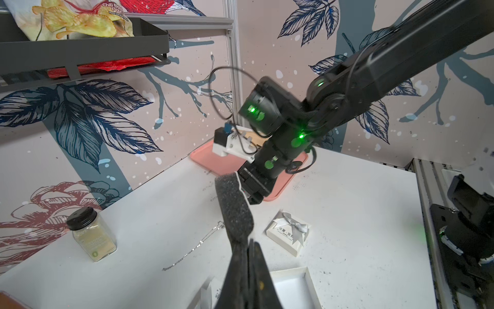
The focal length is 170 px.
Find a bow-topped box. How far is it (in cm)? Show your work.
Pixel: (287, 231)
Opposite edges: (280, 245), (297, 217)
Size in the image = sqrt((297 - 280)^2 + (245 - 217)^2) = 33 px
True size: about 7.2 cm
Depth = focal length * true size / size in the image = 170 * 7.2 / 33 = 37.1 cm
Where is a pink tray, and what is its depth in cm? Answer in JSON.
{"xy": [222, 165], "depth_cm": 61.1}
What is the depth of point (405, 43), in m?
0.191
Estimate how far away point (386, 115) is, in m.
0.581
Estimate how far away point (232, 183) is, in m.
0.114
